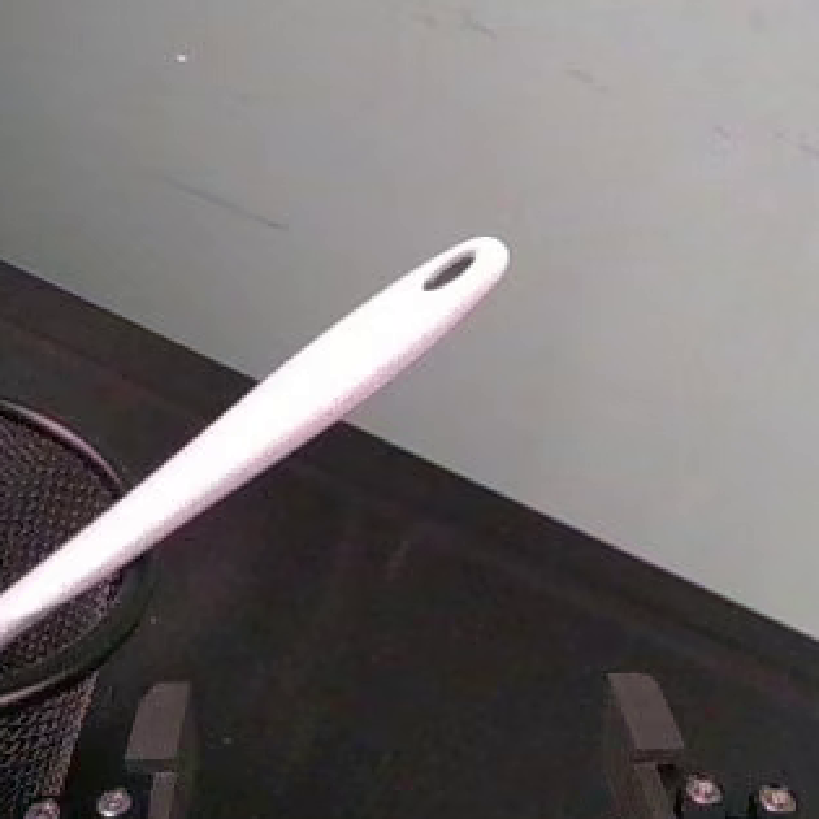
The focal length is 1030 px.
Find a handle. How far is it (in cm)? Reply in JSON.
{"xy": [373, 344], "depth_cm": 17.8}
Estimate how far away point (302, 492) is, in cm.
39.1
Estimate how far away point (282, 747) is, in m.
0.292
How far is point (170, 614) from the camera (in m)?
0.321
